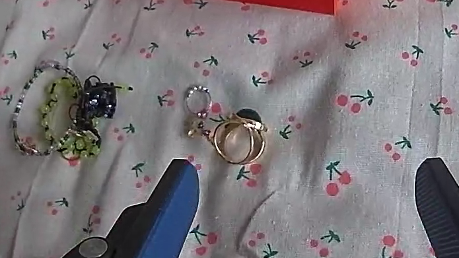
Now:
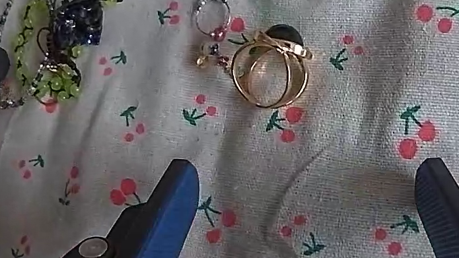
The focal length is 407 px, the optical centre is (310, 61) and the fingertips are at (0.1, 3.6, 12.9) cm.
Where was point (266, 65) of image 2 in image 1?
[236, 135]
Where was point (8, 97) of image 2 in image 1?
[34, 152]
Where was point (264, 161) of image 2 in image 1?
[236, 199]
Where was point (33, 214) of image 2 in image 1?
[60, 243]
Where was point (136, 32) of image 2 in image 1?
[142, 111]
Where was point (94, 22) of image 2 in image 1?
[111, 102]
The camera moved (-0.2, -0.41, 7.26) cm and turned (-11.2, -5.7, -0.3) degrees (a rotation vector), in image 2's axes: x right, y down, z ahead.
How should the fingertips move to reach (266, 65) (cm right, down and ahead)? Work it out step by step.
Match in image 1: (236, 135)
Lens distortion: too large to triangulate
Depth ≈ 14.8 cm
Right of the camera = (x - centre x) * depth / focal length = (266 - 310) * 14.8 / 407 = -1.6 cm
Down from the camera = (y - centre y) * depth / focal length = (65 - 61) * 14.8 / 407 = 0.1 cm
Offset = (right, down, depth) - fingertips = (-1.6, 0.1, 14.8) - (0.1, 3.6, 12.9) = (-1.7, -3.5, 1.9) cm
Between the fingers? no
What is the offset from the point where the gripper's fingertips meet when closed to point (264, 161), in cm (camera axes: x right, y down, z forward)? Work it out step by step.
Match in image 1: (236, 199)
Lens distortion: too large to triangulate
Depth ≈ 13.6 cm
Right of the camera = (x - centre x) * depth / focal length = (264 - 310) * 13.6 / 407 = -1.5 cm
Down from the camera = (y - centre y) * depth / focal length = (161 - 61) * 13.6 / 407 = 3.3 cm
Offset = (right, down, depth) - fingertips = (-1.5, 3.3, 13.6) - (0.1, 3.6, 12.9) = (-1.6, -0.3, 0.7) cm
Between the fingers? maybe
